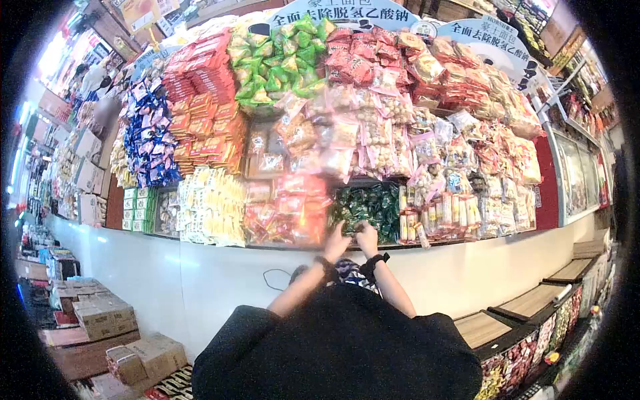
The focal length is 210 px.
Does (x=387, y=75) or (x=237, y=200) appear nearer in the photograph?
(x=387, y=75)

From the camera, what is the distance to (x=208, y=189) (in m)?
0.65

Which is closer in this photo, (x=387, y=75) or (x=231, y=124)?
(x=387, y=75)

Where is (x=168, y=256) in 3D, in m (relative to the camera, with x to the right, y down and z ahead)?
(-1.533, 0.630, 1.622)

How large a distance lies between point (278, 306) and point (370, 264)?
299mm

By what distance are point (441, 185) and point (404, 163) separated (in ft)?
0.56

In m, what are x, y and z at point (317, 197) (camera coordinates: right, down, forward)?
(-0.001, 0.005, 0.660)

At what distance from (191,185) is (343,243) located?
0.58 meters

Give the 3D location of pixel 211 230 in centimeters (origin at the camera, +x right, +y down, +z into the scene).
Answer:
(-35.5, 11.6, 61.0)

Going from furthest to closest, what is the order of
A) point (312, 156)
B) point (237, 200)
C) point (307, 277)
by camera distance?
1. point (237, 200)
2. point (312, 156)
3. point (307, 277)

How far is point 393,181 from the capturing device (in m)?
0.72

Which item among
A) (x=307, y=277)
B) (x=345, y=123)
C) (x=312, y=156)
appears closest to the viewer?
(x=307, y=277)

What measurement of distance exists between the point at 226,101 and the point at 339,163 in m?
0.47

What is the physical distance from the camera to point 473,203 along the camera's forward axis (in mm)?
601

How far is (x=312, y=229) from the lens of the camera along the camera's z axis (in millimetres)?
664

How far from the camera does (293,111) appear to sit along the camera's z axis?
61.8 cm

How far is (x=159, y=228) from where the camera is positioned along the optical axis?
858 millimetres

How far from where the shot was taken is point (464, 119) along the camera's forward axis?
1.834 feet

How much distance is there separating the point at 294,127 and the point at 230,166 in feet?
0.89

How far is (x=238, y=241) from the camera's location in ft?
2.35

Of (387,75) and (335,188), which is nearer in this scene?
(387,75)

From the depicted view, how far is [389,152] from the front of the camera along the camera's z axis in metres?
0.61

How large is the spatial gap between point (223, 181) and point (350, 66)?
22.88 inches
